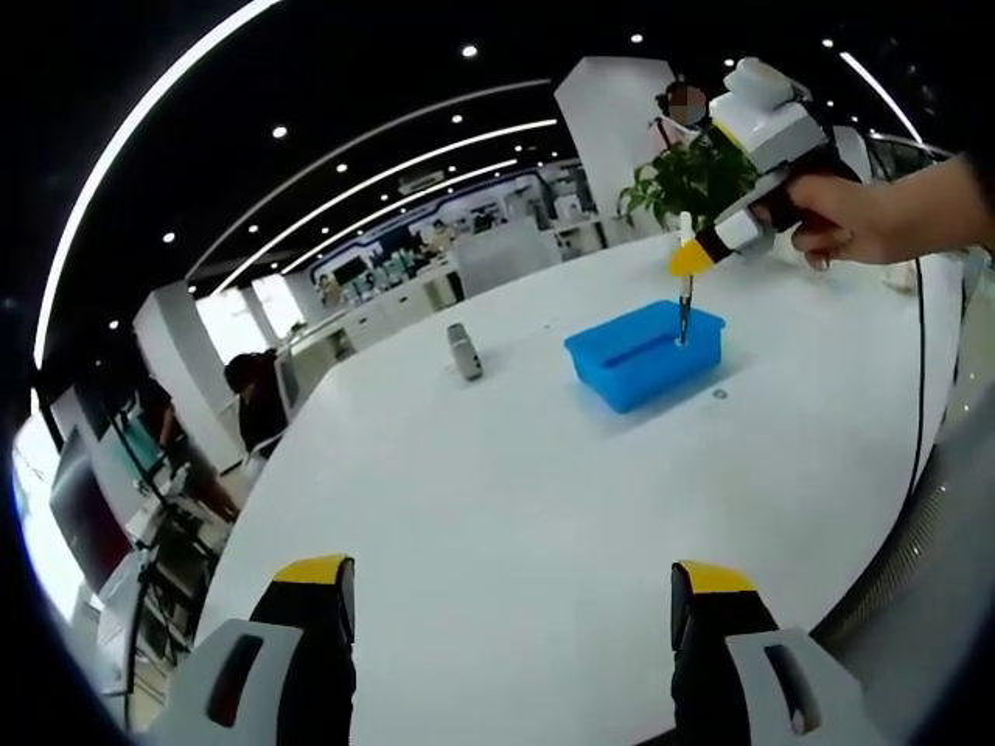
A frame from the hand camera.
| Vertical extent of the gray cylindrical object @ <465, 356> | 6.9 cm |
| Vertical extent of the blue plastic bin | 5.2 cm |
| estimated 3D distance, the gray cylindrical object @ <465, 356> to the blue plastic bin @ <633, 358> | 24.8 cm |
